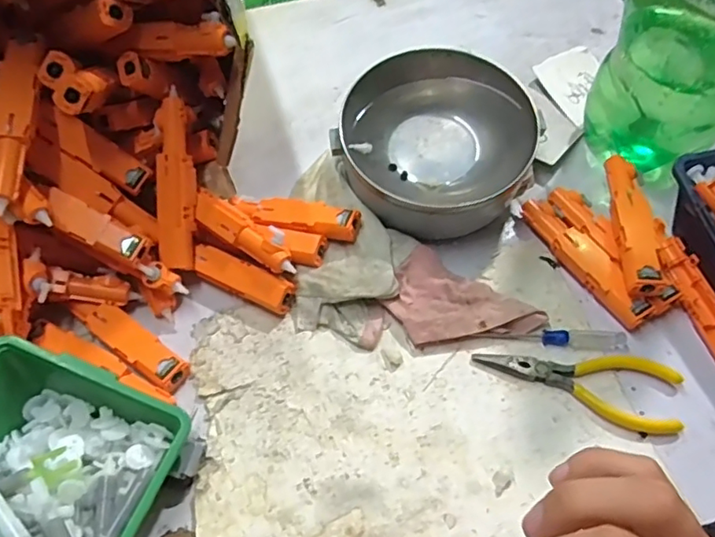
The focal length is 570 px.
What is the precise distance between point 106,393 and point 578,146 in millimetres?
411

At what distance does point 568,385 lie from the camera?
14.45 inches

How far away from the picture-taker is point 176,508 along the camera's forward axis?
1.111 feet

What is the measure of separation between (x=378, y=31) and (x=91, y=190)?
1.132 ft

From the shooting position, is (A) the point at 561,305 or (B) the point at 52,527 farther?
(A) the point at 561,305

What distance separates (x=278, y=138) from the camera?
514 millimetres

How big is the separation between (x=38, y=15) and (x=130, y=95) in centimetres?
7.2

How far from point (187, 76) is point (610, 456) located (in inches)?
14.74

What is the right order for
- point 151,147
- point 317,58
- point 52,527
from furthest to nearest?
point 317,58, point 151,147, point 52,527

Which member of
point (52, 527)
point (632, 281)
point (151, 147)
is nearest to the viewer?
point (52, 527)

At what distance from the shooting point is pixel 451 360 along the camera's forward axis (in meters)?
0.387

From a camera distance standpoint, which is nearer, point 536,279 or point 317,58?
point 536,279

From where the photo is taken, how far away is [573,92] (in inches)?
20.45

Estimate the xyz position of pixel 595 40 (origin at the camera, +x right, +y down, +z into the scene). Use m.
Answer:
(0.234, -0.223, 0.558)

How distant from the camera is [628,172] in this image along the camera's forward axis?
0.426 m

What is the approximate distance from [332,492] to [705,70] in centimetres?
41.3

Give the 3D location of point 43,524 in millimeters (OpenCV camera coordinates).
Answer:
(-168, 137, 304)

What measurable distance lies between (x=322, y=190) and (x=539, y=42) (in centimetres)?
28.3

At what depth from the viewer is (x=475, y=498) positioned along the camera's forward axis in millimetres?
336

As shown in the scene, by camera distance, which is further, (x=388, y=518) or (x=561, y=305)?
(x=561, y=305)

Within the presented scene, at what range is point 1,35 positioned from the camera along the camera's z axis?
0.393m

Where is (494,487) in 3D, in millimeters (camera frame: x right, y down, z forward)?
(81, 130, 338)

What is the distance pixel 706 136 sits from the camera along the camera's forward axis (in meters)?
0.424
